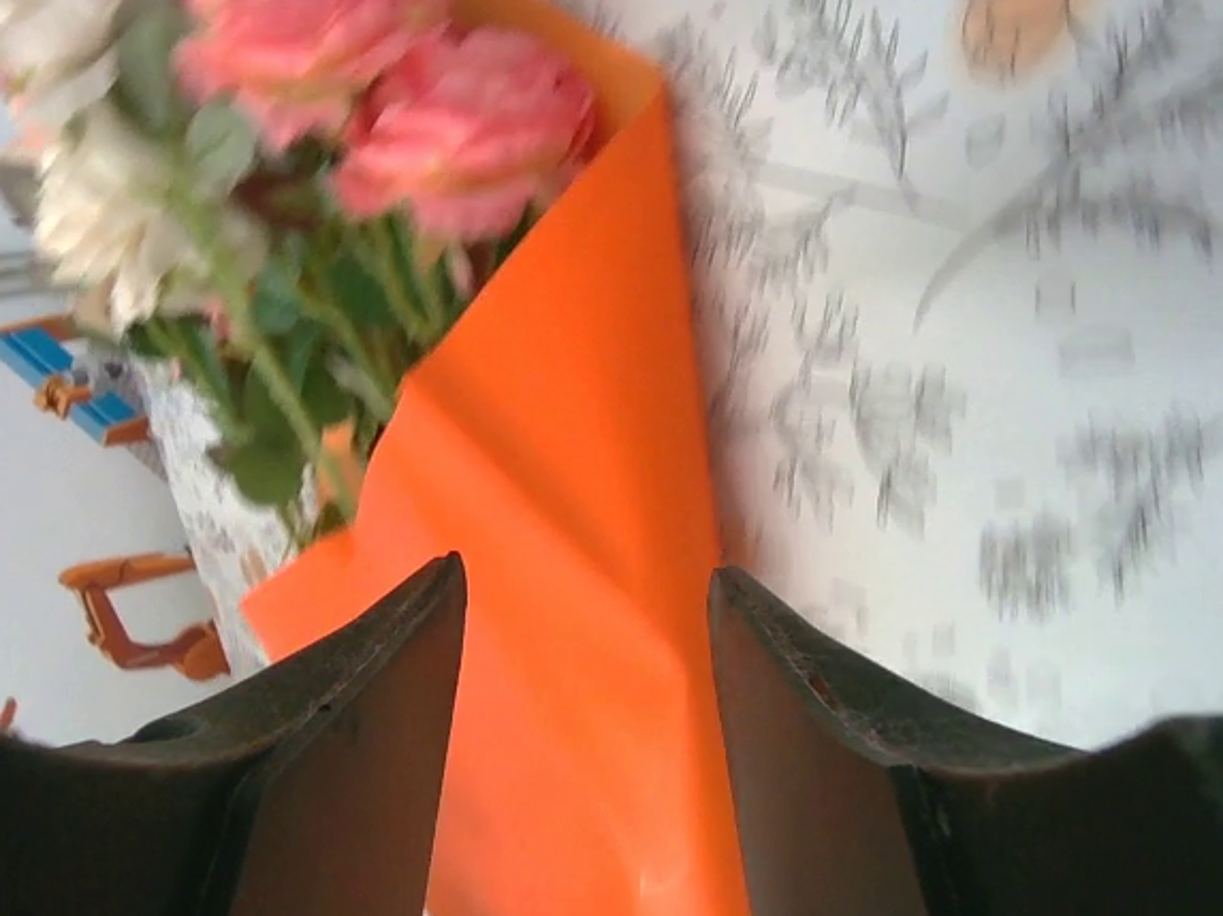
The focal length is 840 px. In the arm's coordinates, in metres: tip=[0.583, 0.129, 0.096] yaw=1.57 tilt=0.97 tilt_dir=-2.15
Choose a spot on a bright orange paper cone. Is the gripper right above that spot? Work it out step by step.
Bright orange paper cone: pixel (543, 451)
Going straight down, the gripper lands at: (831, 478)
Offset right in the picture: about -0.053 m
Offset up in the picture: about 0.001 m
Picture right, in the arm's axes = (cos(yaw), sin(yaw)) = (cos(1.57), sin(1.57)) = (0.001, 1.000)
Picture up, in the arm's axes = (-sin(yaw), cos(yaw)) = (-1.000, 0.001)
Move = offset right * picture right + offset up * picture up = -0.053 * (0.001, 1.000) + 0.001 * (-1.000, 0.001) = (-0.001, -0.053) m
Target = tip + move = (0.583, 0.129) + (-0.001, -0.053) = (0.582, 0.076) m
Length of the move = sqrt((-0.001)^2 + (-0.053)^2) = 0.053 m
Lined up (within 0.02 m)? 0.053 >= 0.02, so no
